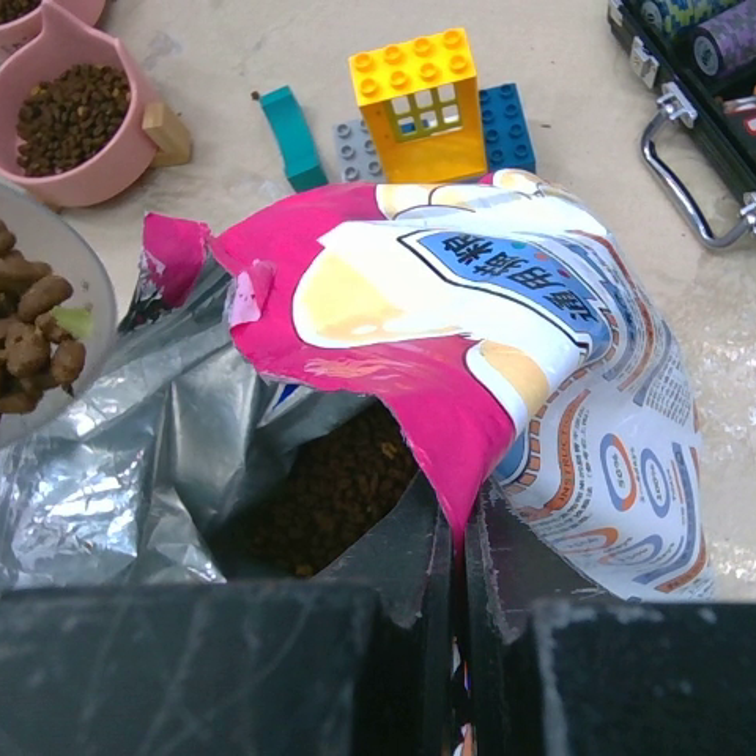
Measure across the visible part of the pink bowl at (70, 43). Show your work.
Actual size ≈ 13.5 cm
Opposite edges: (0, 70), (149, 164)
Size in the image = sqrt((149 - 0)^2 + (164 - 70)^2) = 176 px
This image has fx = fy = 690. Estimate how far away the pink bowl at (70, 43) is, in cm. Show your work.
Depth = focal length * actual size / size in the image = 690 * 13.5 / 176 = 52.9 cm
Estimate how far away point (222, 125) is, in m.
0.525
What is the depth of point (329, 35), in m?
0.535
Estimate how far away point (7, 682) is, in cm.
3.1
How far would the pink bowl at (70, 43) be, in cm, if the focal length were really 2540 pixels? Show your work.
Depth = focal length * actual size / size in the image = 2540 * 13.5 / 176 = 194.8 cm
